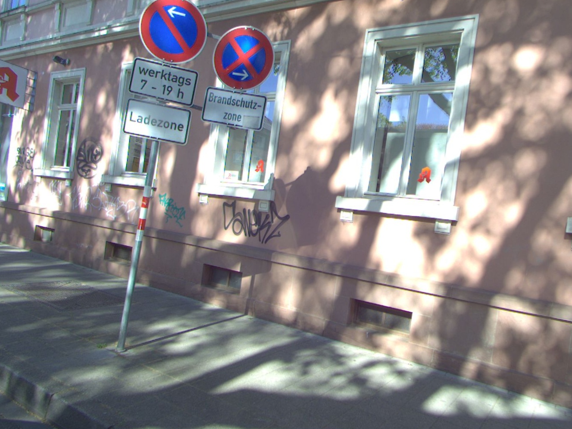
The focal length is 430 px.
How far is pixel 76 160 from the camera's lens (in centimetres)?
892

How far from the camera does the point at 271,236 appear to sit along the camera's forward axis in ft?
18.7

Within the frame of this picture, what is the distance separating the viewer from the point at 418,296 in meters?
4.38

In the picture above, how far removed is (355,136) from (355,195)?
675mm

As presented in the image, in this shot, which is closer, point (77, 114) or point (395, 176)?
point (395, 176)

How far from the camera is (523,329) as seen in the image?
147 inches

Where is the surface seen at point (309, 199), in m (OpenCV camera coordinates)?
(0.31, -0.18, 5.47)

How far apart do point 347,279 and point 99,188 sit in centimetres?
548

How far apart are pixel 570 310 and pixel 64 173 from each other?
888 centimetres

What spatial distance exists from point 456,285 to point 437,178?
143 cm

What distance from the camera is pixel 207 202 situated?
658cm

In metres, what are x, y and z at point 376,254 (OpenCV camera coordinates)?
(1.04, 0.44, 4.80)

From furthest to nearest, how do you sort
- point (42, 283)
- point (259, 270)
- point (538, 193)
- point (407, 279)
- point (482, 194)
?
point (42, 283) > point (259, 270) > point (407, 279) > point (482, 194) > point (538, 193)

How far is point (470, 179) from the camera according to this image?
167 inches

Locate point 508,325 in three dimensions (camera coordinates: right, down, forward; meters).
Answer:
(2.13, 1.02, 3.81)

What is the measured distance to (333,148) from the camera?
5.31 meters

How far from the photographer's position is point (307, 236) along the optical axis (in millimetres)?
5411

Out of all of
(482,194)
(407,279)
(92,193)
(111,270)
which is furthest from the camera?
(92,193)

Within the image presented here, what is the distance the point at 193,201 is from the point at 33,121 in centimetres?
546

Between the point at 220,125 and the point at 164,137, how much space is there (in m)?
0.51

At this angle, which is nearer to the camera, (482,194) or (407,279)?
(482,194)

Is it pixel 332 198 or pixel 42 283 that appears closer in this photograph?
pixel 332 198

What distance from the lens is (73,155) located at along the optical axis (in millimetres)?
8956
